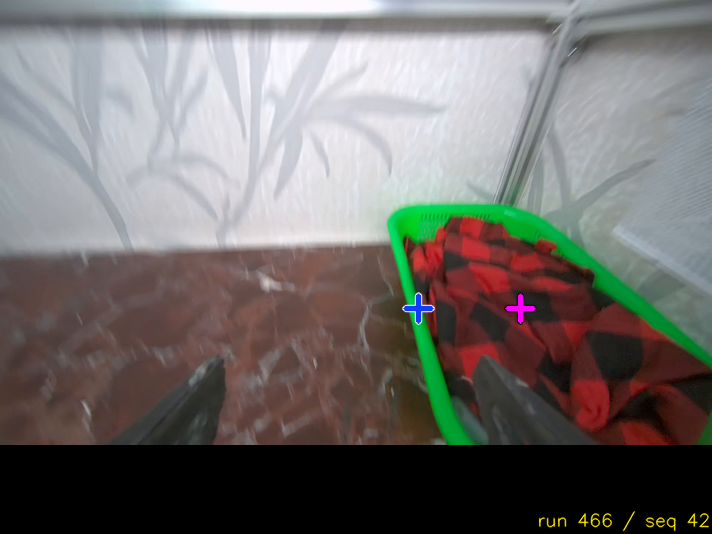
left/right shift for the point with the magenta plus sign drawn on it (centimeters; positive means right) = +21.9
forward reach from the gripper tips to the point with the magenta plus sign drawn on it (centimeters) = 17.0
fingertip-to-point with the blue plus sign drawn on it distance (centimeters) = 21.0
